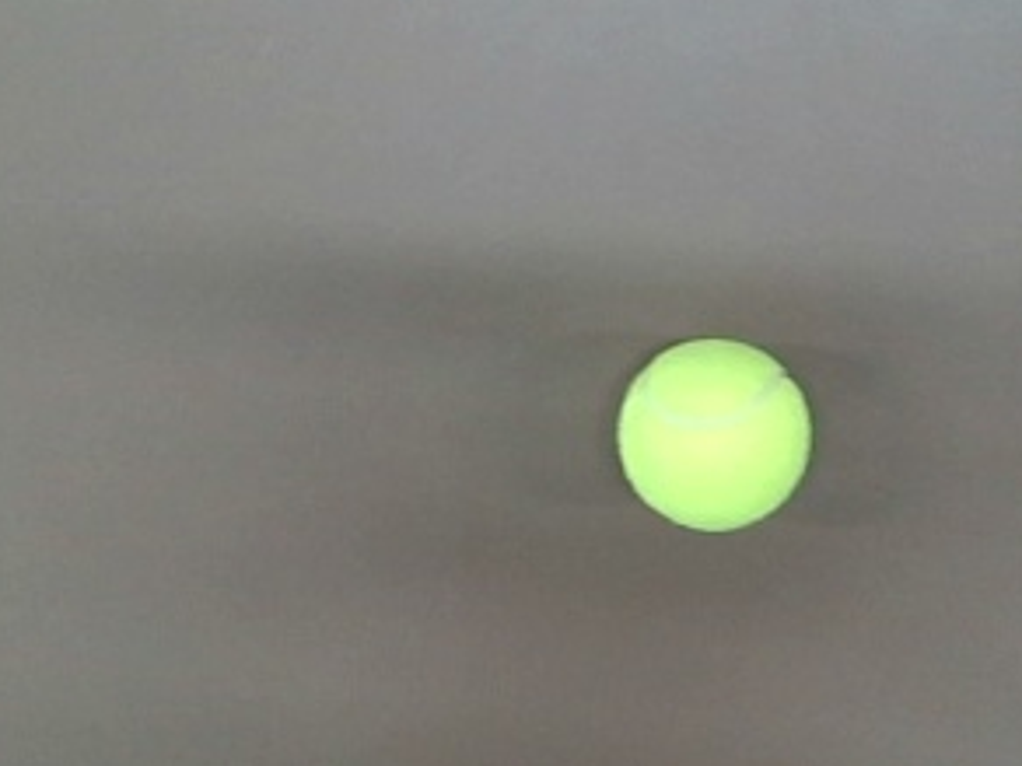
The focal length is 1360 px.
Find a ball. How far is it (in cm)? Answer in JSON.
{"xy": [708, 431], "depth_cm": 43.2}
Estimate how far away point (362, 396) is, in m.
0.49
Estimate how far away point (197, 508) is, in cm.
51.0
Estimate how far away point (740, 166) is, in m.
0.46
